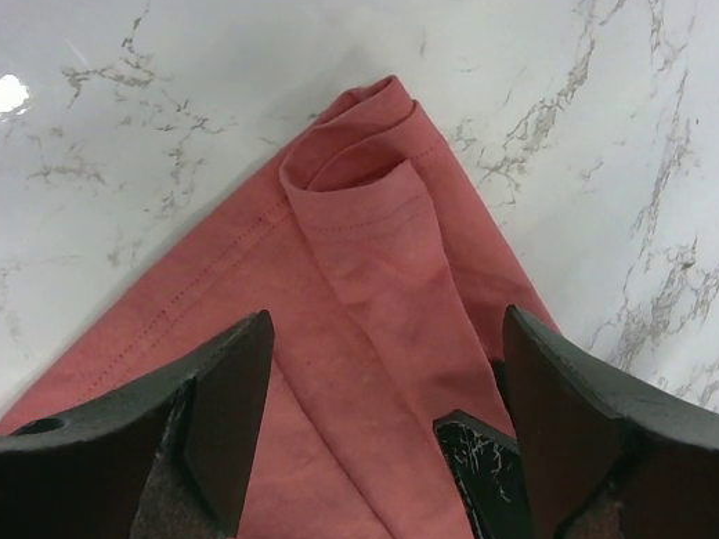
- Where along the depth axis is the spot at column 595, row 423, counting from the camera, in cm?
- 8.2 cm
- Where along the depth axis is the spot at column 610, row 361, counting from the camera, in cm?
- 31.2 cm
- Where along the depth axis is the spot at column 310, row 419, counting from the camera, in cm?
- 22.0 cm
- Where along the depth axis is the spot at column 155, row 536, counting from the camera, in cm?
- 7.9 cm
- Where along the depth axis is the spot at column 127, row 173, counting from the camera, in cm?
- 17.5 cm
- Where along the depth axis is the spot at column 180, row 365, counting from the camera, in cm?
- 10.5 cm
